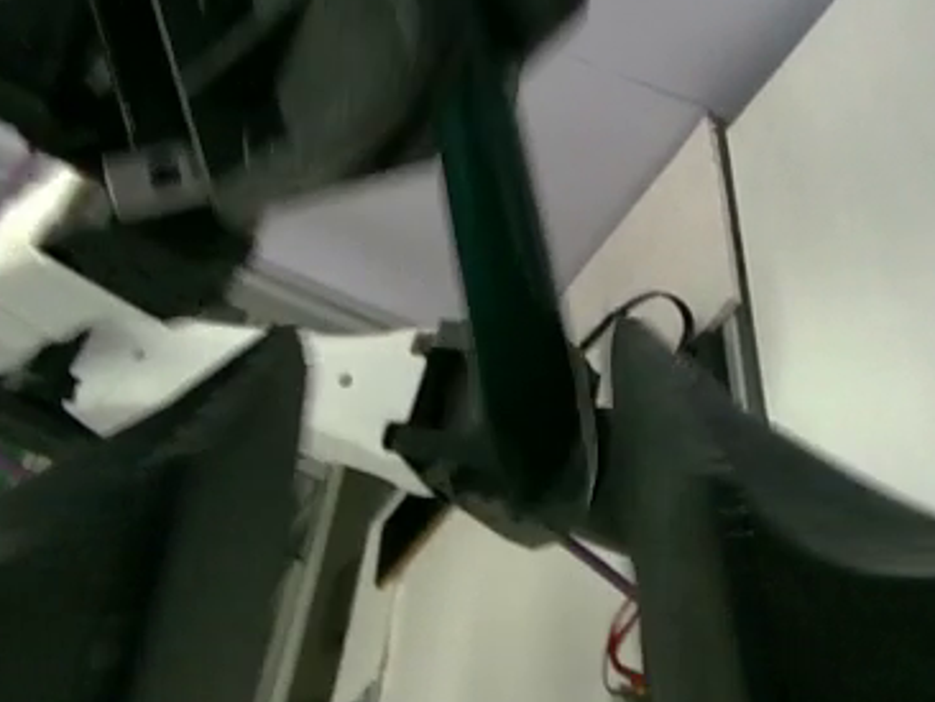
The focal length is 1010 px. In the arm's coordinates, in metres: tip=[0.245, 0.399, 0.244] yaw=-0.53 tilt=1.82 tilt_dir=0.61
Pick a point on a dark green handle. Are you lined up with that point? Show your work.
Dark green handle: pixel (501, 233)
Where the gripper would land if lowered straight down: right of the image
Gap right in the image ~ 0.021 m (measured parallel to the ground, though from here the point appears left of the landing spot)
Gap up in the image ~ -0.008 m
Image right, in the arm's axes = (cos(yaw), sin(yaw)) = (cos(-0.53), sin(-0.53)) = (0.863, -0.506)
Image up, in the arm's axes = (-sin(yaw), cos(yaw)) = (0.506, 0.863)
Move = gap right * image right + gap up * image up = 0.021 * (0.863, -0.506) + (-0.008) * (0.506, 0.863) = (0.014, -0.018) m
New position = tip + move = (0.245, 0.399) + (0.014, -0.018) = (0.259, 0.381) m
Length of the move = sqrt(0.014**2 + (-0.018)**2) = 0.023 m
Lined up (within 0.02 m)? 0.023 >= 0.02, so no
